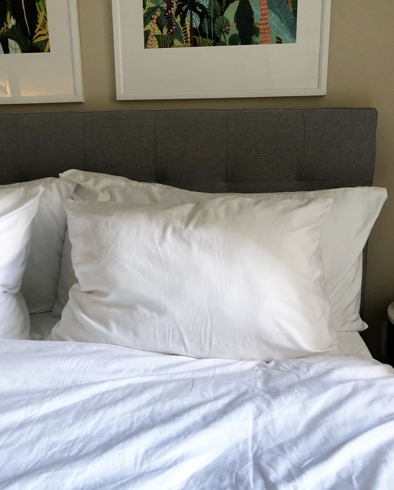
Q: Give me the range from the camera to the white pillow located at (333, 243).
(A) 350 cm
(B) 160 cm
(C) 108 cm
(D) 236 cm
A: B
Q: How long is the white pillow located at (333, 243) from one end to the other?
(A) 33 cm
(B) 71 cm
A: B
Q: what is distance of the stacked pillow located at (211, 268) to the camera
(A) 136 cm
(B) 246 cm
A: A
